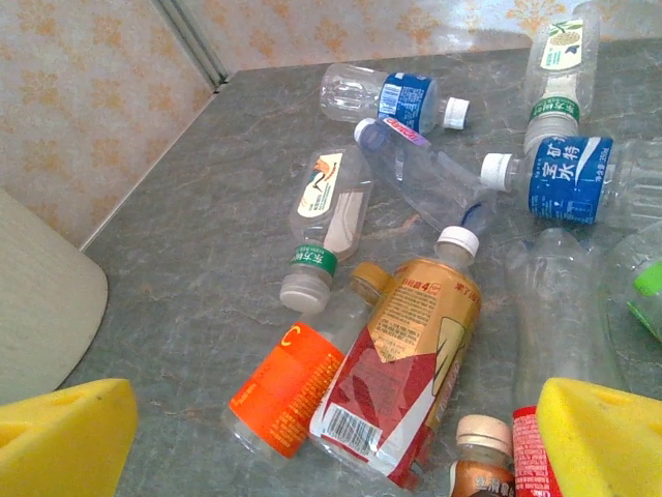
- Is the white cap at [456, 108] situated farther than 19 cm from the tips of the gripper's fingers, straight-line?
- yes
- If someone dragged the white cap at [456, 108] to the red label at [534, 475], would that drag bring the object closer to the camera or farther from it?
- closer
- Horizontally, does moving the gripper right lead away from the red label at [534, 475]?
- no
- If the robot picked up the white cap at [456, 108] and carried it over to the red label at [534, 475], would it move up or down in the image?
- down
